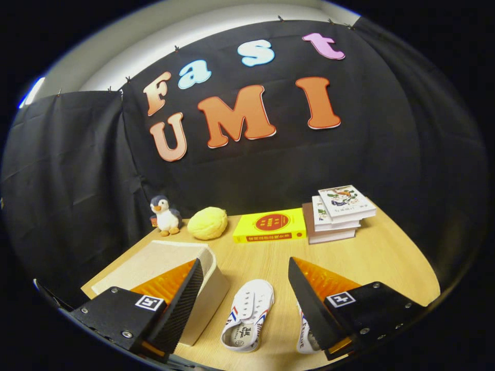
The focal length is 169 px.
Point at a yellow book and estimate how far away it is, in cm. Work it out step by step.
Location: (271, 225)
Edges: (233, 230), (304, 222)
Size in pixels = √((304 - 233)² + (230 - 222)²) = 71 px
Physical size ≈ 25.6 cm
Depth = focal length × physical size / size in pixels = 169 × 25.6 / 71 = 60.9 cm
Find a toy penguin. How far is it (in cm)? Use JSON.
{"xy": [165, 215], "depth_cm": 74.7}
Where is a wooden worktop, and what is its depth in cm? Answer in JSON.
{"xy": [372, 252], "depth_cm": 33.6}
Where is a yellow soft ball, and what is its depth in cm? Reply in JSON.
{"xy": [207, 223], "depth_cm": 62.2}
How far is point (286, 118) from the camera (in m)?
0.70
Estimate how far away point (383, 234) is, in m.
0.38
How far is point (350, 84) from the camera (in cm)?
52.3
